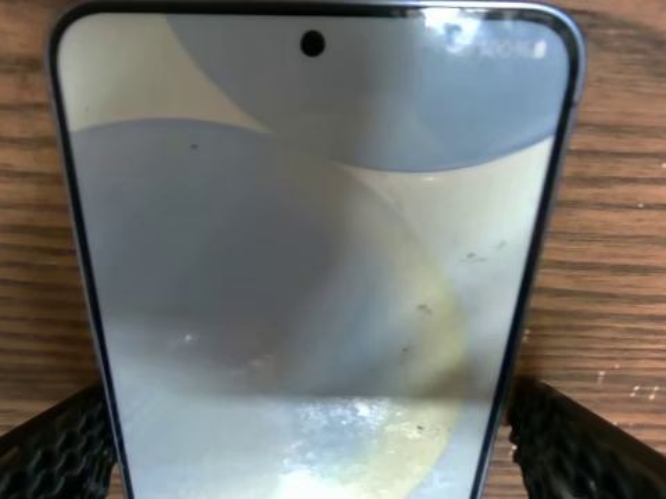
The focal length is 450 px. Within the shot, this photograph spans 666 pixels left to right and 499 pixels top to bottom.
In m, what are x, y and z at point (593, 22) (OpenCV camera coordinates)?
(0.040, -0.035, 0.072)

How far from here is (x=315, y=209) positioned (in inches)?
2.87

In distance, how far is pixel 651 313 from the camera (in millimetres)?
92

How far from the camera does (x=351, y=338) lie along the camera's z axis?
0.270ft

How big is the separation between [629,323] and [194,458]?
92 mm

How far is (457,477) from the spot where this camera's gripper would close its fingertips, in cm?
3.8

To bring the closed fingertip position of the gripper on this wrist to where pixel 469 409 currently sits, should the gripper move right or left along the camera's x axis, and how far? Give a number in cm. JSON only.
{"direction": "right", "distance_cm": 3.5}

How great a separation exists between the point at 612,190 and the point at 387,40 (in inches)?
1.92

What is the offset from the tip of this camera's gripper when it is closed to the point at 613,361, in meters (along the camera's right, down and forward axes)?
(0.066, -0.011, 0.002)

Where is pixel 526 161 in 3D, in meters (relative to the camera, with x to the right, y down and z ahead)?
(0.030, -0.014, 0.073)

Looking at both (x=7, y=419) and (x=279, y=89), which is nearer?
(x=279, y=89)

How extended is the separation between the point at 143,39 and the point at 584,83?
0.07m

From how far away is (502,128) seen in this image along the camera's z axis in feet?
0.23

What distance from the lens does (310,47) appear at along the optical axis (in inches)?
2.53

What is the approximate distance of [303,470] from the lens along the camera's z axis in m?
0.09

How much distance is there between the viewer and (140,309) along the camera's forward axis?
7.8 cm

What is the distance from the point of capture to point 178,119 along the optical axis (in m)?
0.07

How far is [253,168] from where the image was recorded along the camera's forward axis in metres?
0.07

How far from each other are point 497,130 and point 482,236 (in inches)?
0.67

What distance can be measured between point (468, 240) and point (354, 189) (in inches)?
0.84

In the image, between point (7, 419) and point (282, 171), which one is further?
point (7, 419)

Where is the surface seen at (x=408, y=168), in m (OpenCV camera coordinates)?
(0.012, -0.013, 0.072)

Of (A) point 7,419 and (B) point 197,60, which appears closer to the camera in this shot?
(B) point 197,60
